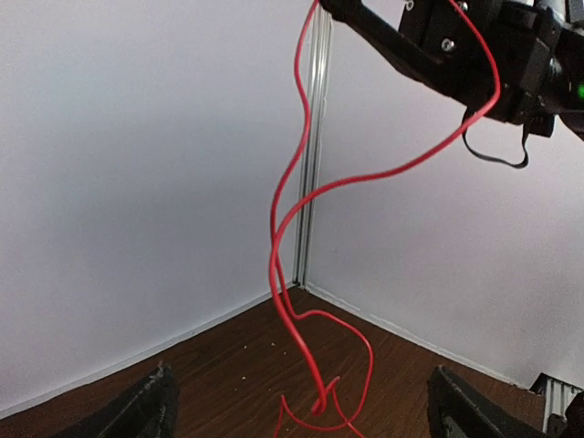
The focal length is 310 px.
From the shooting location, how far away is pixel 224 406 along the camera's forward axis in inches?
17.67

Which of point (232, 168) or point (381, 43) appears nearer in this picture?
point (381, 43)

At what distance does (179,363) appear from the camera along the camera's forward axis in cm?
52.6

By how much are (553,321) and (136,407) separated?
2.345ft

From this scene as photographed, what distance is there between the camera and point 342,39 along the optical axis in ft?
2.133

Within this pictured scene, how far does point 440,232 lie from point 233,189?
0.450 m

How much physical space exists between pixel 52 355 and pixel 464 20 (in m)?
0.672

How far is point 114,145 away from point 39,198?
5.73 inches

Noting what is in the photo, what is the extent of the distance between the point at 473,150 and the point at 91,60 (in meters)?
0.685

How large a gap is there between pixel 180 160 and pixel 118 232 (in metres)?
0.169

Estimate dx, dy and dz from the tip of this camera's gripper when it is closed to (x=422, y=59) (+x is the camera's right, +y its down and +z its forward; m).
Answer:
(0.055, -0.130, 0.025)

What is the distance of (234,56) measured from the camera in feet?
1.731

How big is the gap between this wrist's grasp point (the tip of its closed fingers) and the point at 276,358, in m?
0.528

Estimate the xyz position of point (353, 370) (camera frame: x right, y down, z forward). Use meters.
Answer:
(0.106, 0.280, 0.554)

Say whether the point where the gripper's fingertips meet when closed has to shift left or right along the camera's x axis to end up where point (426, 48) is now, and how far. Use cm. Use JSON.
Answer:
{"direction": "right", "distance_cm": 6.2}

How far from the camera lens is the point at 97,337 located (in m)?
0.461

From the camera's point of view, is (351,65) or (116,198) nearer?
(116,198)

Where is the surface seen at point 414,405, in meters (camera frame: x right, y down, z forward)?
(0.208, 0.321, 0.467)

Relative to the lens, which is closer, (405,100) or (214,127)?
(214,127)

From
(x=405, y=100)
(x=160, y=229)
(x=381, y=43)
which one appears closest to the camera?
(x=381, y=43)

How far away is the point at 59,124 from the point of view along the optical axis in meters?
0.334

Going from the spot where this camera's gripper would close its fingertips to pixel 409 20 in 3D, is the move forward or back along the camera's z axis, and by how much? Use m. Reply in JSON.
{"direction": "forward", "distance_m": 0.039}

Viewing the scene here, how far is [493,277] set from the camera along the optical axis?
549 mm

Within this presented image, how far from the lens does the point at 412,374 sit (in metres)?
0.542

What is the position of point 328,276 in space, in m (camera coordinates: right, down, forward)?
(0.080, 0.131, 0.838)

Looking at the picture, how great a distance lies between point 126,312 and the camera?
50.4 cm

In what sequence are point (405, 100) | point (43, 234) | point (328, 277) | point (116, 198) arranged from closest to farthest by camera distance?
point (43, 234) < point (116, 198) < point (405, 100) < point (328, 277)
